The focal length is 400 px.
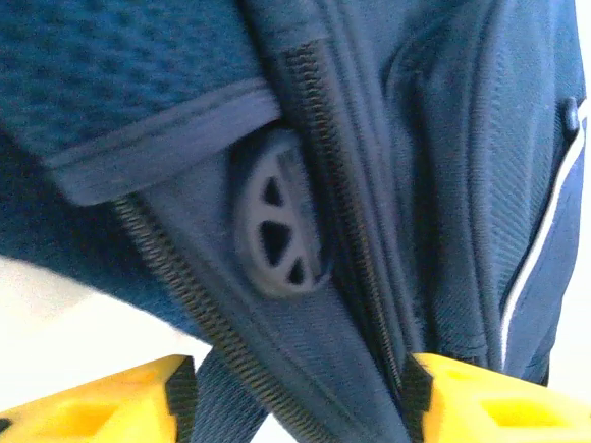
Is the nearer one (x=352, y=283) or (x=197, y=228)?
(x=197, y=228)

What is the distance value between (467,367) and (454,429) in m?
0.02

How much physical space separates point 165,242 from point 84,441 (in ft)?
0.10

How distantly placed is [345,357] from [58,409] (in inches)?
2.40

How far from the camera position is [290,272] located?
8.5 cm

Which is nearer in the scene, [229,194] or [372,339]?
[229,194]

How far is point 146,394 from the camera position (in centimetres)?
7.1

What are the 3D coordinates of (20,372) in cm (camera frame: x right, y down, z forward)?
(-6.7, 3.7, 9.5)

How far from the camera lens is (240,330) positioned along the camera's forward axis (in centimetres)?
7.8

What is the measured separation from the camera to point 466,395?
0.07 m

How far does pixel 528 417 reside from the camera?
0.223 ft

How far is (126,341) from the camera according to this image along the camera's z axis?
0.376ft

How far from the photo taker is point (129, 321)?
11.5 centimetres

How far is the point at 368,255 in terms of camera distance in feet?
0.32

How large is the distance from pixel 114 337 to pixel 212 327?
0.05 m

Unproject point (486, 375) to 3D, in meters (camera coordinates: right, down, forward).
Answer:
(0.037, 0.030, 0.077)

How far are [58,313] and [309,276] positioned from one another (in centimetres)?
6.6

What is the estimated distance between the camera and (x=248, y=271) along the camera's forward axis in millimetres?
78

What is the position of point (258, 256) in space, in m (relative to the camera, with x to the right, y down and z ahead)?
(-0.007, 0.007, 0.077)

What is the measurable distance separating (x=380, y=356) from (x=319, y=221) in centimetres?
4.2
